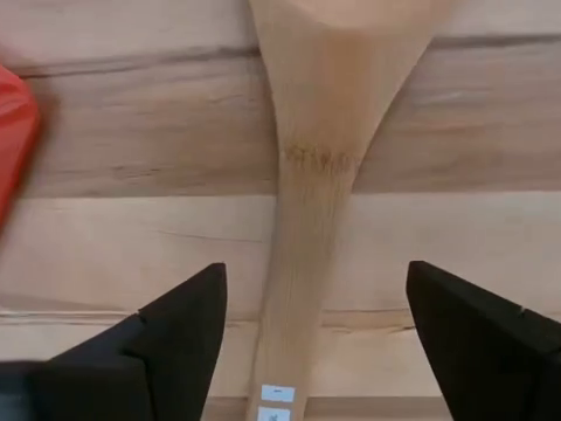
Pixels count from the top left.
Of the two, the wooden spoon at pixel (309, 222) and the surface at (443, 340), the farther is the wooden spoon at pixel (309, 222).
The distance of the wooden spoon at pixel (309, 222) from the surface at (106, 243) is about 2.9 inches.
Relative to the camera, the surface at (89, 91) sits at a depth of 4.5 inches.
